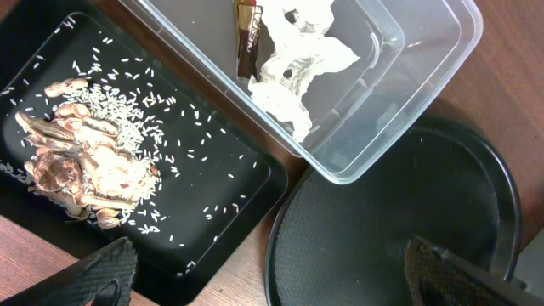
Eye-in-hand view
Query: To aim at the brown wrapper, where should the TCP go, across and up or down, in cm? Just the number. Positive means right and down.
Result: -2.4, -6.8
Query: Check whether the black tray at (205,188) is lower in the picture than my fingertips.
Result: no
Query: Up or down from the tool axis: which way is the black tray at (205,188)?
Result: down
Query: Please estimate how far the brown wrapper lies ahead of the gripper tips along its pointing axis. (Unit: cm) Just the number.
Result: 20.7
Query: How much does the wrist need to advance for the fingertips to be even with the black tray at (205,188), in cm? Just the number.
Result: 18.5
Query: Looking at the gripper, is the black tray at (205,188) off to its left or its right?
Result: left
